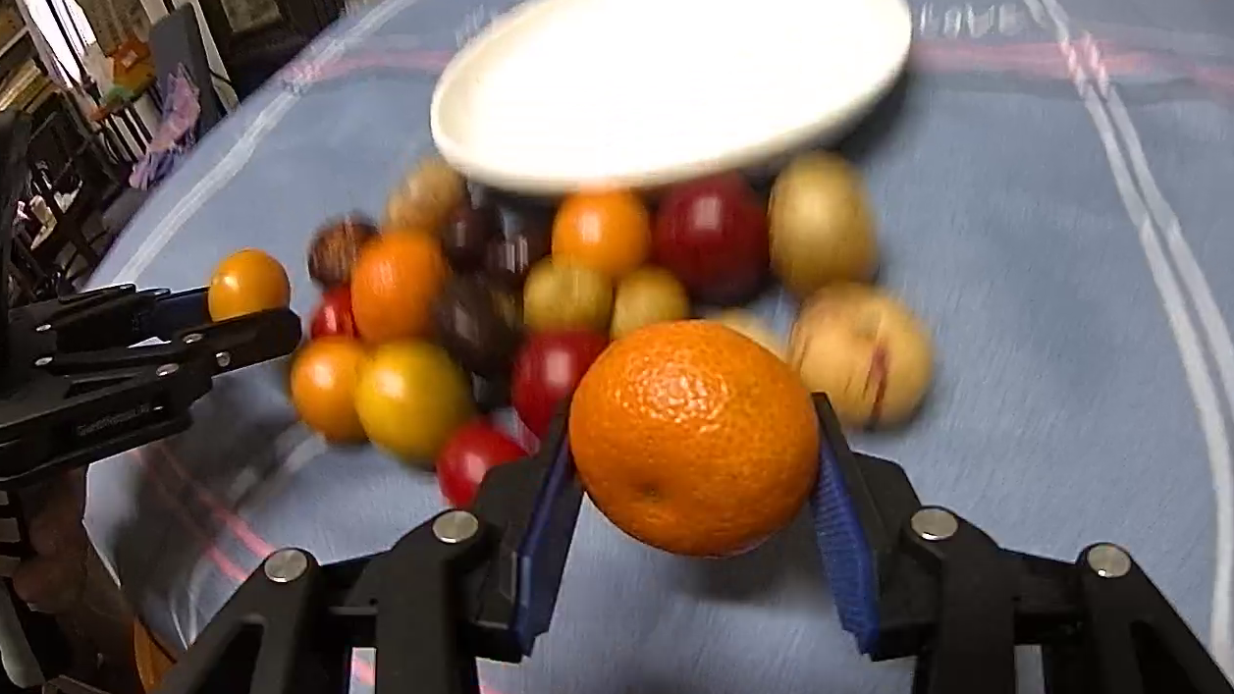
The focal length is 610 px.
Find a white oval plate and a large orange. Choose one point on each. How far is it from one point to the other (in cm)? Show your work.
White oval plate: pixel (724, 58), depth ≈ 32.4 cm
Large orange: pixel (692, 430), depth ≈ 9.0 cm
Offset in the image plane ≈ 13.9 cm
Depth offset = 32.4 - 9.0 = 23.4 cm
Total distance = sqrt(offset in the image plane^2 + depth offset^2) = sqrt(13.9^2 + 23.4^2) = 27.2 cm
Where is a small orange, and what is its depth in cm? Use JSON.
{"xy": [398, 275], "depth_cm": 19.4}
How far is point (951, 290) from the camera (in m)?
0.191
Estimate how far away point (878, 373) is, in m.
0.147
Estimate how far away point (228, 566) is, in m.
0.137
